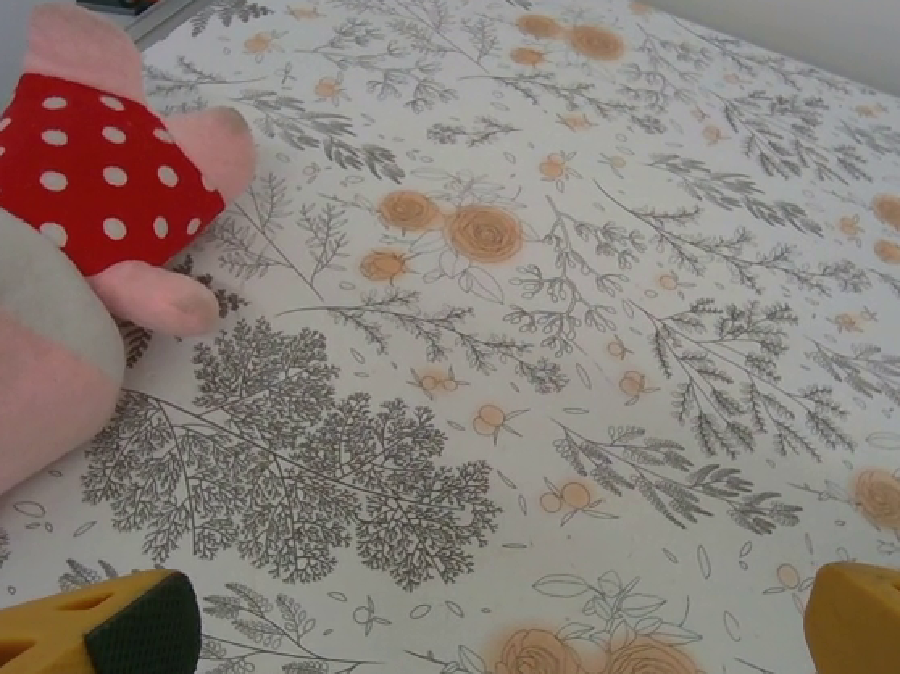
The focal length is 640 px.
> What vertical offset, in the gripper frame, lies between the pink plush toy at 97,186 and the gripper's approach axis in millimetres? Positive means up.
+32
> How far left/right must the TCP travel to sit in line with the pink plush toy at 97,186 in millimetres? Positive means right.
-146
> How much farther forward along the gripper's axis is the pink plush toy at 97,186 than the fingertips in millimetres?
165
